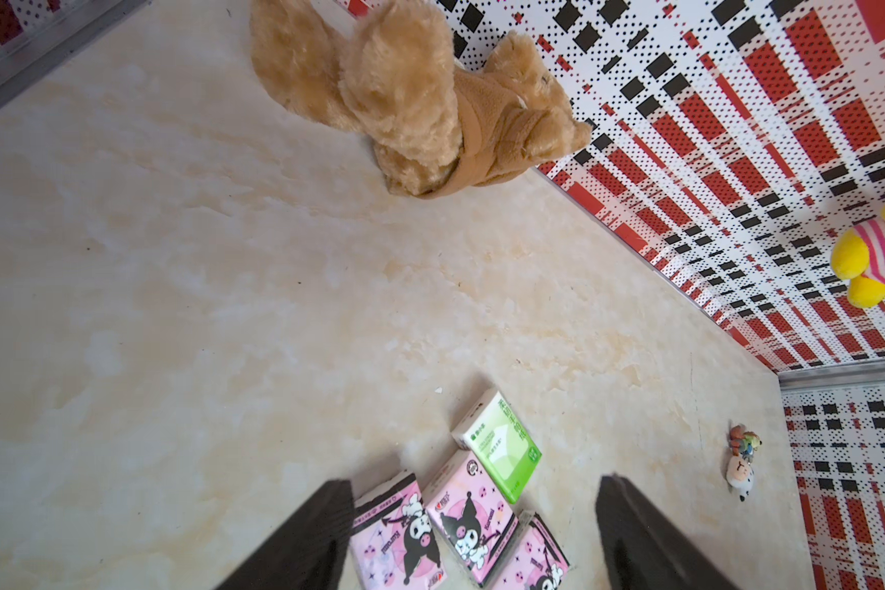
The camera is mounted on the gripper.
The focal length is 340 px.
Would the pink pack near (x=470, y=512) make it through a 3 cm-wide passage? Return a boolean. False
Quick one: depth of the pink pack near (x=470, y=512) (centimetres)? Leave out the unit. 26.5
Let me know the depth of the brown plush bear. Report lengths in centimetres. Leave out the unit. 26.9
